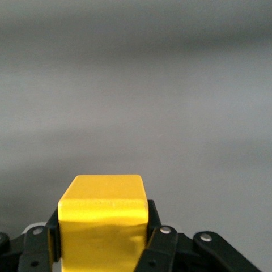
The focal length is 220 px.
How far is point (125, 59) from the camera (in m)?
0.404
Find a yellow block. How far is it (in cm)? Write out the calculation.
Location: (102, 217)
Endpoints: (59, 223), (148, 223)
Size in pixels = 148 − 59 = 89 px
True size ≈ 4.8 cm
Depth = focal length × true size / size in pixels = 220 × 4.8 / 89 = 11.9 cm
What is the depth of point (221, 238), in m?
0.103
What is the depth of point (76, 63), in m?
0.415
